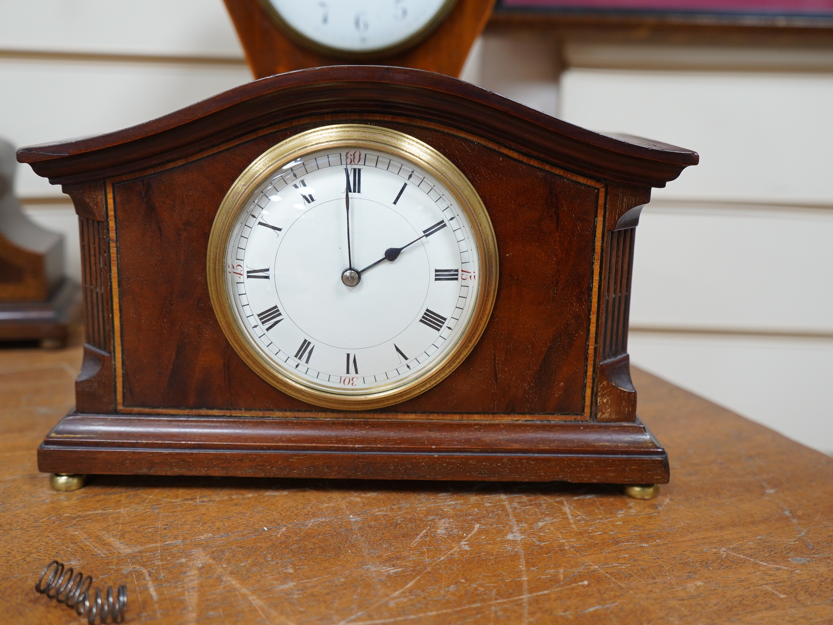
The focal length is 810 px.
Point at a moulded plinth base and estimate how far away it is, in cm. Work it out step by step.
Pixel: (355, 447)
Opposite edges: (43, 443), (667, 456)
Size in the image = √((667 - 43)² + (456 - 443)²) = 624 px
True size ≈ 21.3 cm
Depth = focal length × true size / size in the image = 810 × 21.3 / 624 = 27.6 cm
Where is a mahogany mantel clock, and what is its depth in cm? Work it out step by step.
Pixel: (358, 286)
Opposite edges: (84, 286), (627, 286)
Size in the image = 627 - 84 = 543 px
True size ≈ 18.6 cm
Depth = focal length × true size / size in the image = 810 × 18.6 / 543 = 27.7 cm
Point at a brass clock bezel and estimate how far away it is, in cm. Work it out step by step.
Pixel: (363, 143)
Opposite edges: (207, 268), (497, 248)
Size in the image = √((497 - 207)² + (268 - 248)²) = 291 px
True size ≈ 9.8 cm
Depth = focal length × true size / size in the image = 810 × 9.8 / 291 = 27.3 cm
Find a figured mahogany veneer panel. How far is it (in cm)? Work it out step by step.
Pixel: (488, 377)
Opposite edges: (119, 288), (590, 291)
Size in the image = √((590 - 119)² + (291 - 288)²) = 471 px
True size ≈ 16.3 cm
Depth = focal length × true size / size in the image = 810 × 16.3 / 471 = 28.0 cm
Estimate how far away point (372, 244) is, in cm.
27.7
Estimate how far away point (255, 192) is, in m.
0.274
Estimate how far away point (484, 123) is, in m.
0.269
